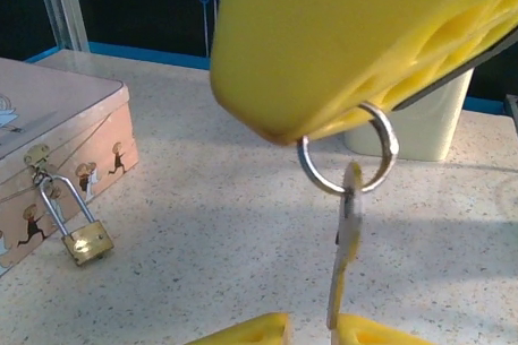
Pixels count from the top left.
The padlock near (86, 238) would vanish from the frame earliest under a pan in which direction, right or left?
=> Right.
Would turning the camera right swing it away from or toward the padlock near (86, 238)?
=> Away from.
